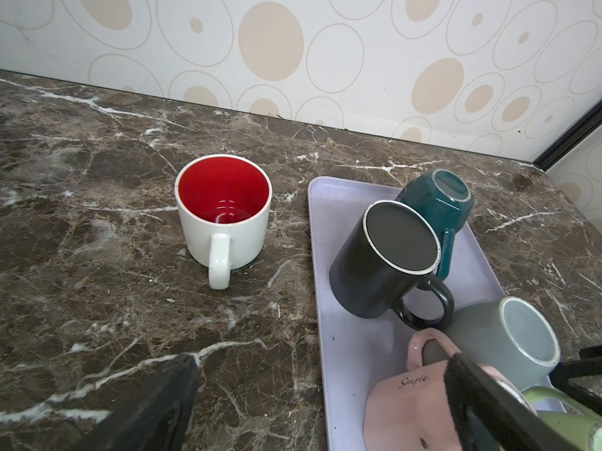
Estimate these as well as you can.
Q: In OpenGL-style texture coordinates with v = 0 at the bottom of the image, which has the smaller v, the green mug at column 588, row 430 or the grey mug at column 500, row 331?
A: the green mug
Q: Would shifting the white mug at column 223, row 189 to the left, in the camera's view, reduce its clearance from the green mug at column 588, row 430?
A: no
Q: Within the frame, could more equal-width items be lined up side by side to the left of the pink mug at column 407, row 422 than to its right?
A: yes
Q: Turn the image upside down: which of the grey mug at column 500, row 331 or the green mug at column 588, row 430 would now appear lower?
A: the grey mug
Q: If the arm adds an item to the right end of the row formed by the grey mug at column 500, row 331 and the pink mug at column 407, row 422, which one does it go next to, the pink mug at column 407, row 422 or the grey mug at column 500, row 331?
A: the grey mug
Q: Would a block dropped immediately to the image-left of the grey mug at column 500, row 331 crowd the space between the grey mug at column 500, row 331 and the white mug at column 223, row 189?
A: yes
